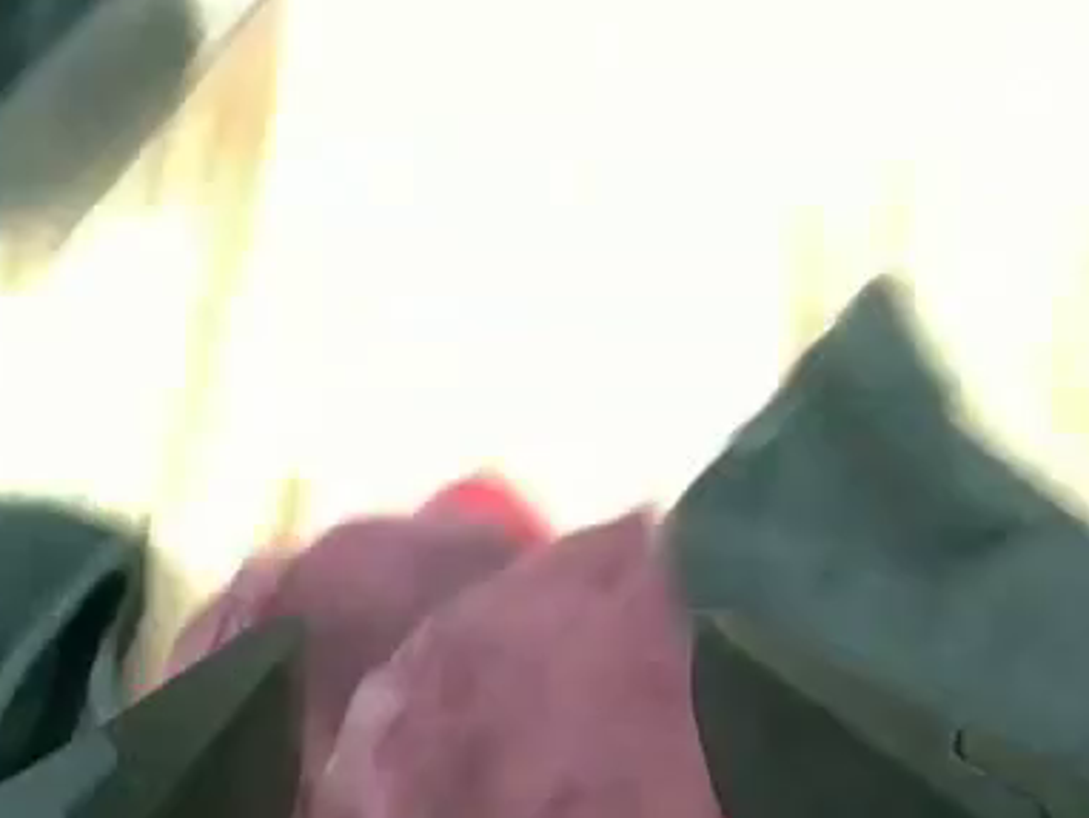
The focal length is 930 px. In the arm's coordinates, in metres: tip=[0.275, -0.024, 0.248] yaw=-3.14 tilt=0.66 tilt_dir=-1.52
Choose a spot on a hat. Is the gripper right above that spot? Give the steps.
Hat: pixel (471, 748)
Spot straight below the gripper: (481, 735)
Gap right in the picture ≈ -0.003 m
Gap up in the picture ≈ -0.003 m
Picture right, in the arm's axes = (cos(yaw), sin(yaw)) = (cos(-3.14), sin(-3.14)) = (-1.000, -0.002)
Picture up, in the arm's axes = (-sin(yaw), cos(yaw)) = (0.002, -1.000)
Move = gap right · picture right + gap up · picture up = -0.003 · (-1.000, -0.002) + (-0.003) · (0.002, -1.000) = (0.003, 0.003) m
Target = tip + move = (0.275, -0.024) + (0.003, 0.003) = (0.278, -0.021) m
Length of the move = √(0.003² + 0.003²) = 0.004 m
Lined up (within 0.02 m)? 0.004 < 0.02, so yes
